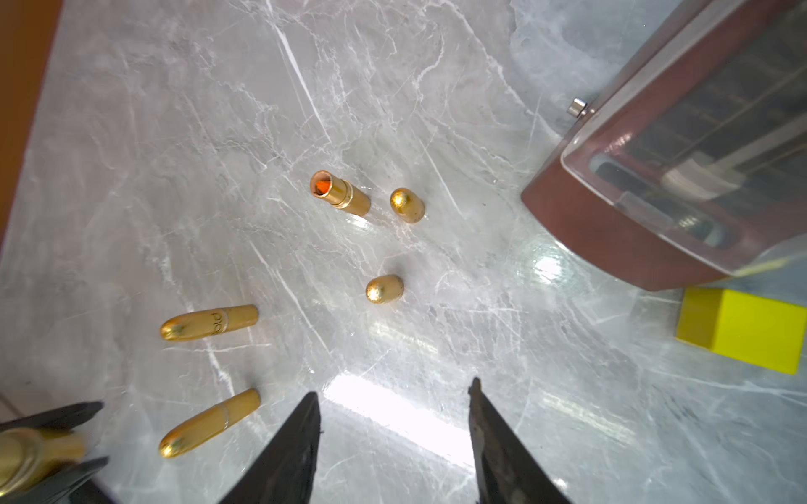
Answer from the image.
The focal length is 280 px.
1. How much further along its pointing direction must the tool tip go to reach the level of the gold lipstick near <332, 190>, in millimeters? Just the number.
107
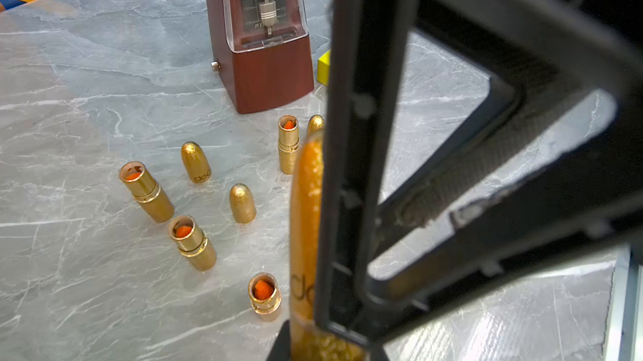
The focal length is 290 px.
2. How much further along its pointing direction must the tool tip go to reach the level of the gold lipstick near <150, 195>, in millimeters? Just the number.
122
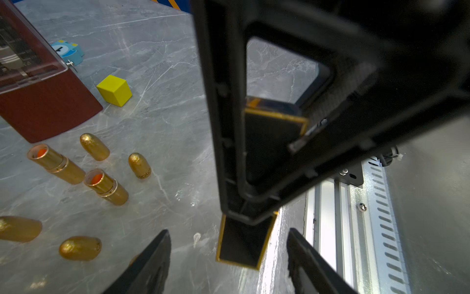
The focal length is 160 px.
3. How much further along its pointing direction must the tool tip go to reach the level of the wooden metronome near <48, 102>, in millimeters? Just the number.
140
